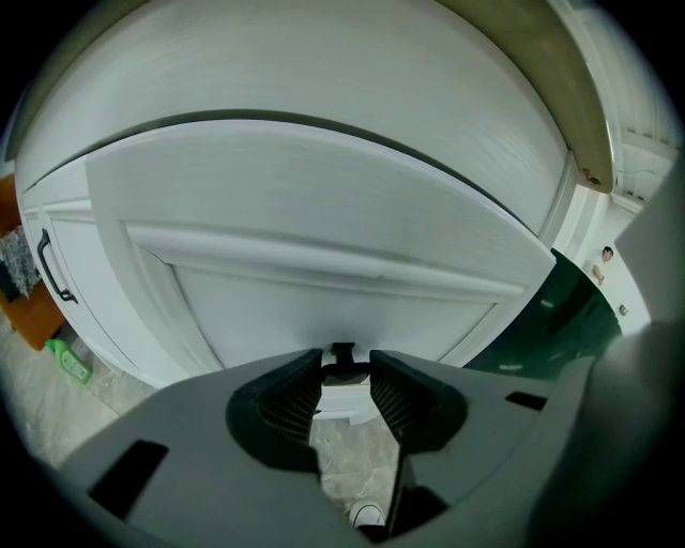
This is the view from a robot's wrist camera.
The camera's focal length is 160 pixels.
Prompt: Give me the range from the camera to pixel column 316, row 194. Answer in mm. Number only.
Response: 50

Prompt: Give me the range from the camera to pixel column 349, row 217. Answer in mm. Number only.
Response: 57

Prompt: Give me the range from the camera to pixel column 219, row 191. Answer in mm. Number only.
Response: 43

Prompt: Give me the range from the camera to pixel column 352, row 210. Answer in mm. Number only.
Response: 55

